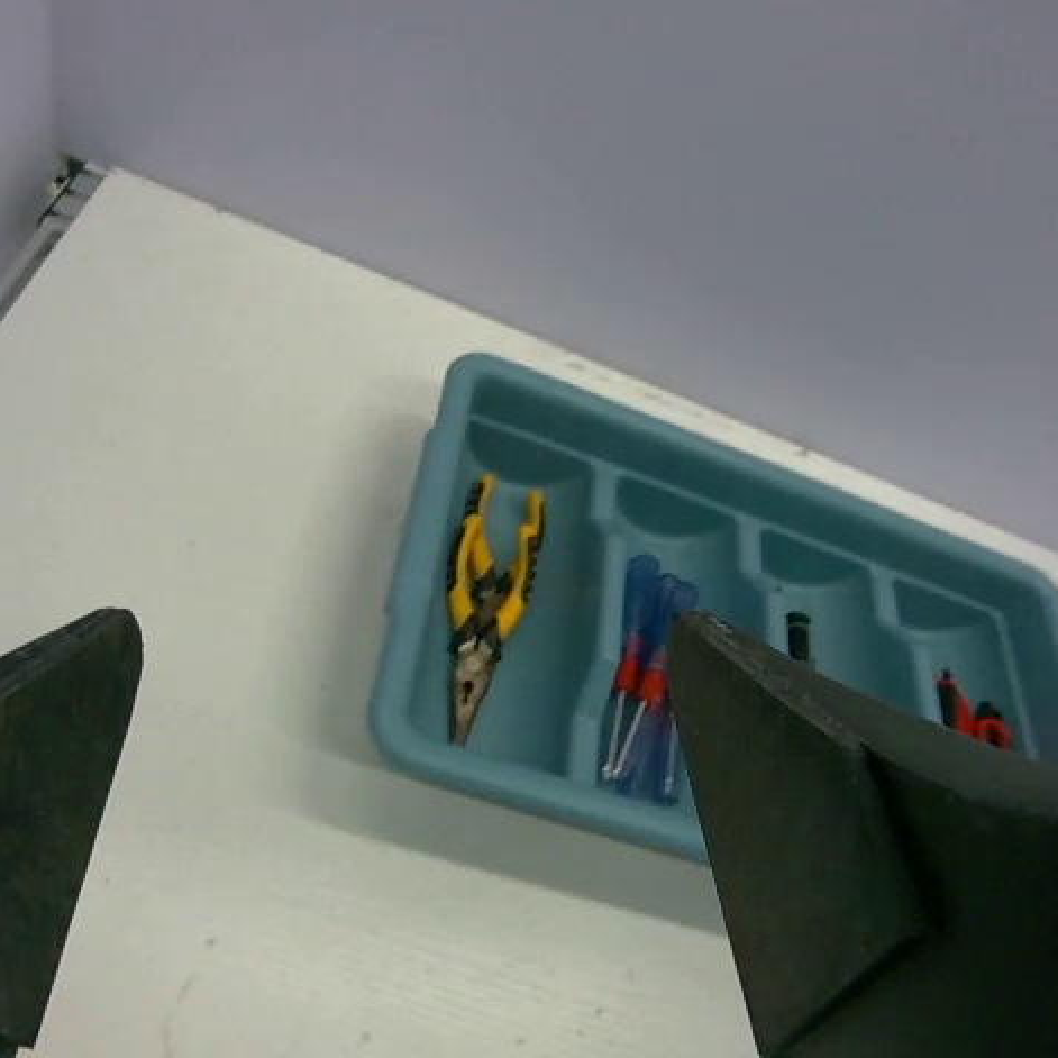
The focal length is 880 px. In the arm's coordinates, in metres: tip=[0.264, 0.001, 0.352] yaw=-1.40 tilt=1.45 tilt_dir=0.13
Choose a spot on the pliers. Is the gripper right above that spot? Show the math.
Pliers: at (490, 598)
Where the gripper would land: (198, 922)
Error right in the picture ≈ 0.157 m
Error up in the picture ≈ 0.198 m
Picture right, in the arm's axes = (cos(yaw), sin(yaw)) = (cos(-1.40), sin(-1.40)) = (0.170, -0.985)
Picture up, in the arm's axes = (-sin(yaw), cos(yaw)) = (0.985, 0.170)
Move = error right × picture right + error up × picture up = 0.157 × (0.170, -0.985) + 0.198 × (0.985, 0.170) = (0.222, -0.121) m
New position = tip + move = (0.264, 0.001) + (0.222, -0.121) = (0.486, -0.120) m
Distance to move = √(0.222² + (-0.121)²) = 0.253 m
Lined up (within 0.02 m)? 0.253 ≥ 0.02, so no
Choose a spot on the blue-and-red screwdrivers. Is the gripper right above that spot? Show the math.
Blue-and-red screwdrivers: at (643, 679)
Where the gripper would land: (198, 922)
Error right in the picture ≈ 0.260 m
Error up in the picture ≈ 0.153 m
Picture right, in the arm's axes = (cos(yaw), sin(yaw)) = (cos(-1.40), sin(-1.40)) = (0.170, -0.985)
Picture up, in the arm's axes = (-sin(yaw), cos(yaw)) = (0.985, 0.170)
Move = error right × picture right + error up × picture up = 0.260 × (0.170, -0.985) + 0.153 × (0.985, 0.170) = (0.195, -0.230) m
New position = tip + move = (0.264, 0.001) + (0.195, -0.230) = (0.459, -0.229) m
Distance to move = √(0.195² + (-0.230)²) = 0.302 m
Lined up (within 0.02 m)? 0.302 ≥ 0.02, so no
